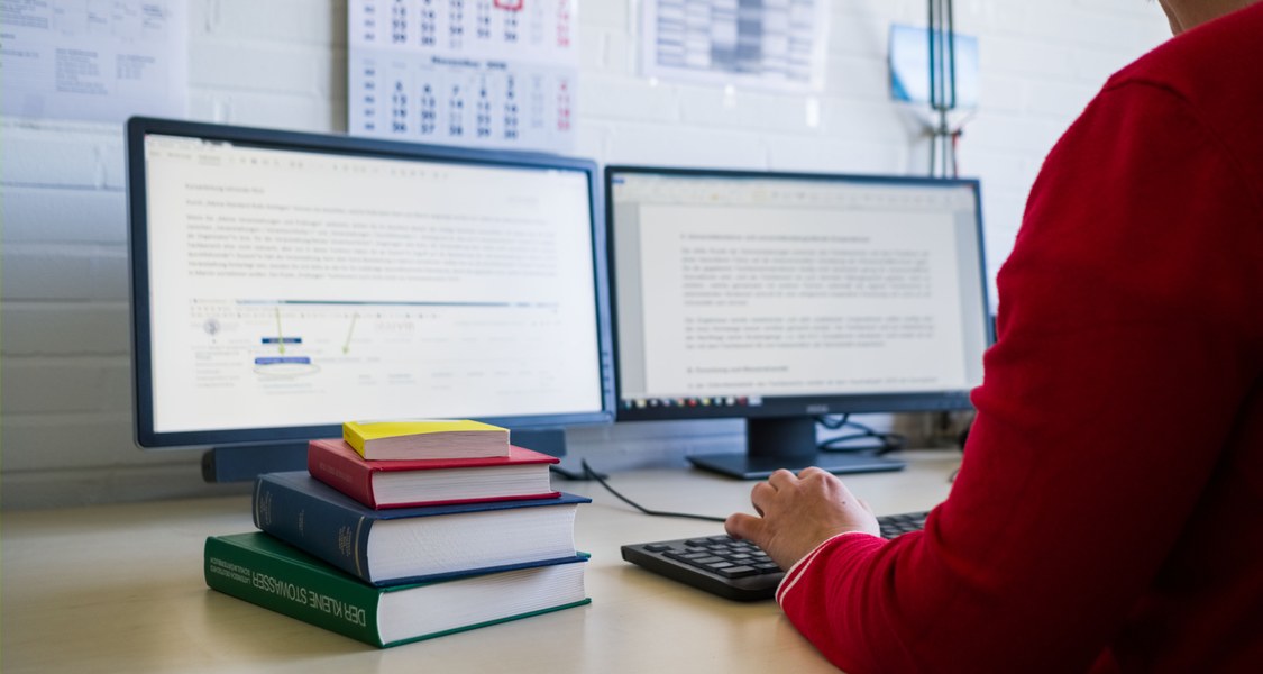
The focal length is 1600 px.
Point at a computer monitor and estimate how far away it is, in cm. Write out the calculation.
Location: (359, 290)
Edge pixels: (131, 282), (605, 298)
Apparent size = √((605 − 131)² + (298 − 282)²) = 474 px
Physical size ≈ 49.9 cm
Depth = focal length × physical size ÷ apparent size = 1600 × 49.9 ÷ 474 = 168.4 cm
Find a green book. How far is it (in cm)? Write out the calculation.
Location: (383, 607)
Edge pixels: (209, 576), (584, 603)
Apparent size = √((584 − 209)² + (603 − 576)²) = 376 px
Physical size ≈ 27.8 cm
Depth = focal length × physical size ÷ apparent size = 1600 × 27.8 ÷ 376 = 118.3 cm
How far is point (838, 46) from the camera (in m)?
2.227
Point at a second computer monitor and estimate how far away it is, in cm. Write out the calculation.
Location: (795, 302)
Edge pixels: (613, 294), (984, 306)
Apparent size = √((984 − 613)² + (306 − 294)²) = 371 px
Physical size ≈ 45.4 cm
Depth = focal length × physical size ÷ apparent size = 1600 × 45.4 ÷ 371 = 195.8 cm
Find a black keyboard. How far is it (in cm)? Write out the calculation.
Location: (734, 561)
Edge pixels: (623, 557), (923, 525)
Apparent size = √((923 − 623)² + (557 − 525)²) = 302 px
Physical size ≈ 24.7 cm
Depth = focal length × physical size ÷ apparent size = 1600 × 24.7 ÷ 302 = 130.9 cm
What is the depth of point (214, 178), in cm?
161.9
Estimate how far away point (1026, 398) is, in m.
0.991
